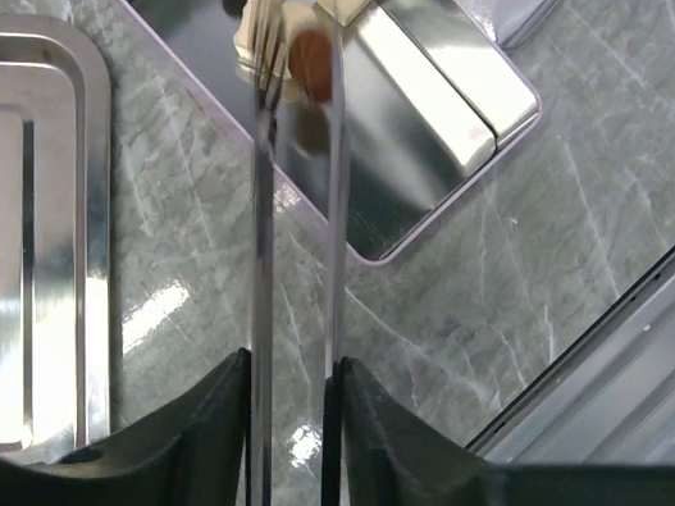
how far ahead of the gripper tips is the ridged steel tray seen at (8, 91) along its axis
=> 165 mm
Where is the ridged steel tray seen at (8, 91) left-right relative to the gripper fingers, and how far?
=> left: 155 mm
